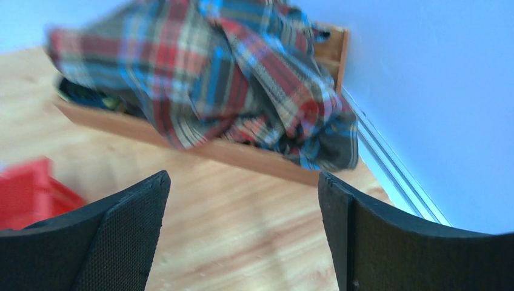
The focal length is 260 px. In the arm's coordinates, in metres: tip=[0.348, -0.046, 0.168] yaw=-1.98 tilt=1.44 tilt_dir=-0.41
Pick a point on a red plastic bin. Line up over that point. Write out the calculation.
Red plastic bin: pixel (25, 203)
Spot straight below the gripper: (244, 241)
Error right in the image ~ -0.234 m
Error up in the image ~ 0.030 m
Image right, in the arm's axes = (cos(yaw), sin(yaw)) = (cos(-1.98), sin(-1.98)) = (-0.398, -0.917)
Image up, in the arm's axes = (-sin(yaw), cos(yaw)) = (0.917, -0.398)
Move = error right * image right + error up * image up = -0.234 * (-0.398, -0.917) + 0.030 * (0.917, -0.398) = (0.121, 0.203) m
New position = tip + move = (0.348, -0.046) + (0.121, 0.203) = (0.469, 0.157) m
Length of the move = sqrt(0.121**2 + 0.203**2) = 0.236 m
Lined up already (within 0.02 m)? 0.236 >= 0.02, so no
